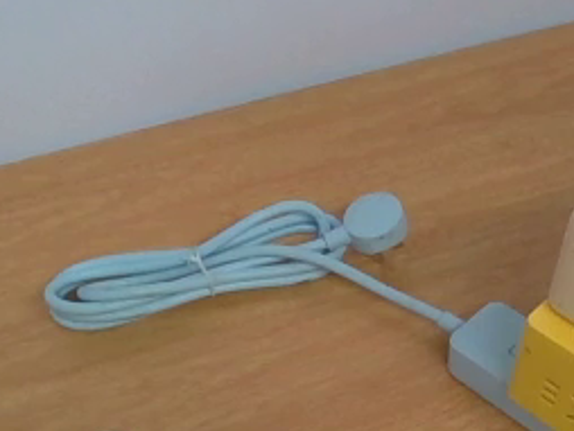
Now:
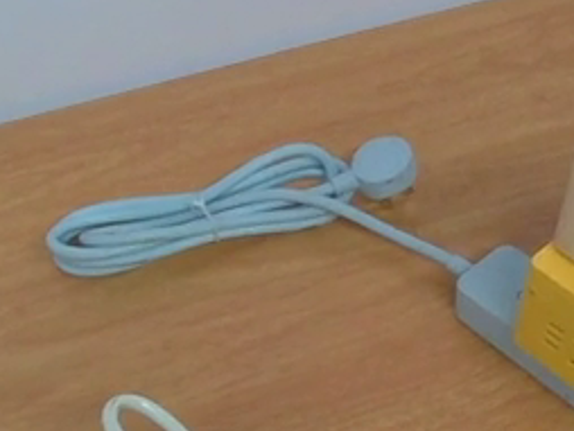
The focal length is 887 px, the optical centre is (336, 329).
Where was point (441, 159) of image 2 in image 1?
[411, 203]
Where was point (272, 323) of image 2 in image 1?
[247, 363]
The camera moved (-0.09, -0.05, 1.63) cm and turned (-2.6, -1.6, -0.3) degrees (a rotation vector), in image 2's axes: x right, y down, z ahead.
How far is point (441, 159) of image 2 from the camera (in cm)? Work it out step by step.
Same point in image 1: (411, 203)
Lens distortion: small
Without the rotation = (411, 203) rotated by (2.6, 1.6, 0.3) degrees = (437, 162)
Disparity in x = 437 - 441 = -4 px, too small to triangulate
Depth by eye ≈ 55.6 cm
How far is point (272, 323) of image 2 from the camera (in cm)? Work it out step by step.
Same point in image 1: (247, 363)
Lens distortion: small
Without the rotation = (247, 363) rotated by (2.6, 1.6, 0.3) degrees = (272, 322)
Disparity in y = 322 - 323 = -1 px, too small to triangulate
Depth by eye ≈ 47.9 cm
